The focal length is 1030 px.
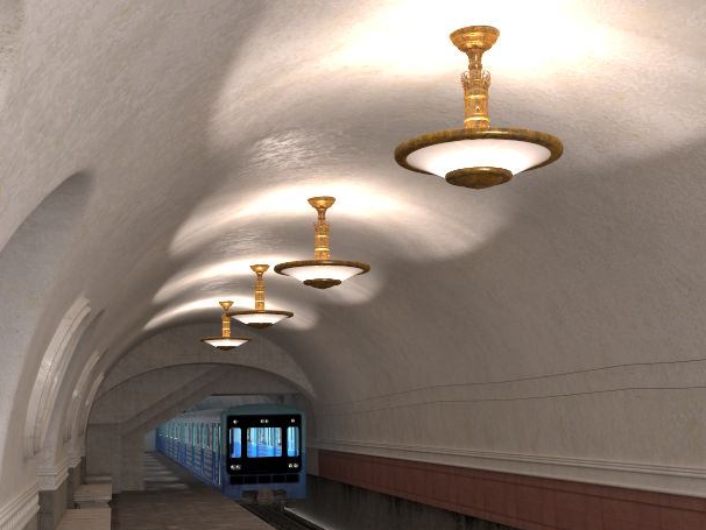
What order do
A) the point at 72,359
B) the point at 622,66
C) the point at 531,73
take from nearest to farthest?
the point at 622,66 → the point at 531,73 → the point at 72,359

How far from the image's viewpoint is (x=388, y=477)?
19.1 meters

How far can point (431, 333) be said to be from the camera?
14768 mm

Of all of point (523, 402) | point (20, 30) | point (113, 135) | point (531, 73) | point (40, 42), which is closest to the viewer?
point (20, 30)

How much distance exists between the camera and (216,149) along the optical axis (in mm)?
7226

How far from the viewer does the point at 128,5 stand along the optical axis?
3.31m

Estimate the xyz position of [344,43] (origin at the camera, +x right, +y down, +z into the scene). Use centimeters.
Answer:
(-5, -128, 601)

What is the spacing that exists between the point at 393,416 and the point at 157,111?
558 inches

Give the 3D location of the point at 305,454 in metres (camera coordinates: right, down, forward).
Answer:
(-1.21, 4.87, 26.48)

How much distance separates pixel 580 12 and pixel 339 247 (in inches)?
312

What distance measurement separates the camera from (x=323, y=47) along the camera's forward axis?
5.92 m

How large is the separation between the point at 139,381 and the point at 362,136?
17.9 metres

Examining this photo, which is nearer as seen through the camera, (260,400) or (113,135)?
(113,135)

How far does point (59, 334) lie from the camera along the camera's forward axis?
7.19 meters

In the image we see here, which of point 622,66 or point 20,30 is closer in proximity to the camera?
point 20,30

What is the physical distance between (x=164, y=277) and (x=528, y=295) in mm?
4849

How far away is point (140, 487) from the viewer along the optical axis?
86.2 feet

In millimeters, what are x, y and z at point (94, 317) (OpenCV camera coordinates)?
(-2493, 508, 10082)

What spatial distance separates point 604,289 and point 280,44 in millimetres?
5115

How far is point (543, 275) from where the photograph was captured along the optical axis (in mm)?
10438

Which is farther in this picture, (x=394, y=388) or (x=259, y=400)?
(x=259, y=400)

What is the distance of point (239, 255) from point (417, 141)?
8.71 m

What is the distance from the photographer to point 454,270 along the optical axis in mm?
12198
